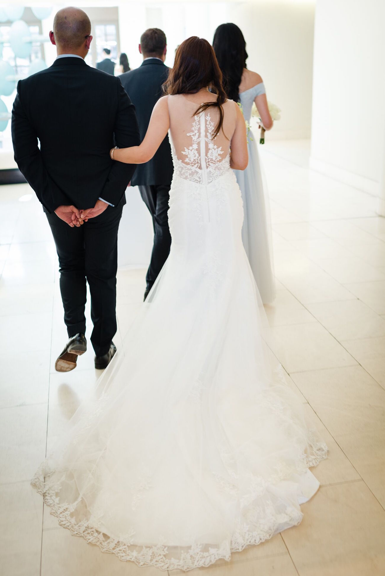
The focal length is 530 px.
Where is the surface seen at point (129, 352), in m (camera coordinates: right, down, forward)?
(-0.28, 0.29, 2.38)

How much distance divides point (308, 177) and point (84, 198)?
6.32m

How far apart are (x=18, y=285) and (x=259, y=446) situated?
9.20ft

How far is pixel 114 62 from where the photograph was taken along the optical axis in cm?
949

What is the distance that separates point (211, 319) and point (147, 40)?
2.19 m

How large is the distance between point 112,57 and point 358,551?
1385 cm

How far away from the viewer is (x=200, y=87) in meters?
2.24

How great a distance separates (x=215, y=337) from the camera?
7.52ft

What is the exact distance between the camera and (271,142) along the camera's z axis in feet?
41.7

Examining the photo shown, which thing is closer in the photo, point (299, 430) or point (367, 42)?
point (299, 430)

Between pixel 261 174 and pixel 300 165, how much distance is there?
20.4 feet

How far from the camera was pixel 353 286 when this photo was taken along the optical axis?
4074 mm

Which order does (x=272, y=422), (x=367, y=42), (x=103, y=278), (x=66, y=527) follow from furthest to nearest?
1. (x=367, y=42)
2. (x=103, y=278)
3. (x=272, y=422)
4. (x=66, y=527)

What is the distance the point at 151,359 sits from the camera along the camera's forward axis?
7.51 ft

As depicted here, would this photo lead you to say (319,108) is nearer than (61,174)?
No

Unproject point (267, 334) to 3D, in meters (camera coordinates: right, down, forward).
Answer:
(0.36, 0.23, 2.58)

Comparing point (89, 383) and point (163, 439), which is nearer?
point (163, 439)

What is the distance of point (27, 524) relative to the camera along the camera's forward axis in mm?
1936

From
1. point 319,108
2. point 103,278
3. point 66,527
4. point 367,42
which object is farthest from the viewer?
point 319,108

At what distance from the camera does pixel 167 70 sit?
355 cm

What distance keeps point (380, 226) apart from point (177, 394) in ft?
13.5

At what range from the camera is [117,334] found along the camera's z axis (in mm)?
3346

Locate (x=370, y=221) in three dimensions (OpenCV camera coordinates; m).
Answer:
(1.93, -0.72, 5.80)
